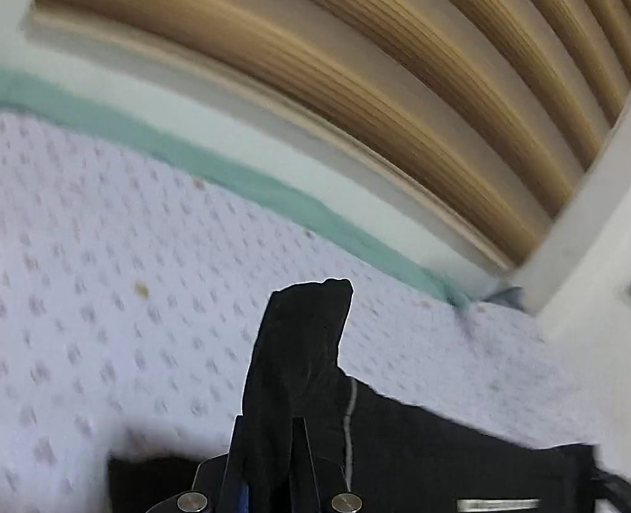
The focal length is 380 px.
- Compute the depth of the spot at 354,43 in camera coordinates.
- 652 millimetres
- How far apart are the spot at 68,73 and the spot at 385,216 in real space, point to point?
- 763 millimetres
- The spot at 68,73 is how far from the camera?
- 561 millimetres
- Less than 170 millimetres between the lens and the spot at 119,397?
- no
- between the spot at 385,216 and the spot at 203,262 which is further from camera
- the spot at 385,216
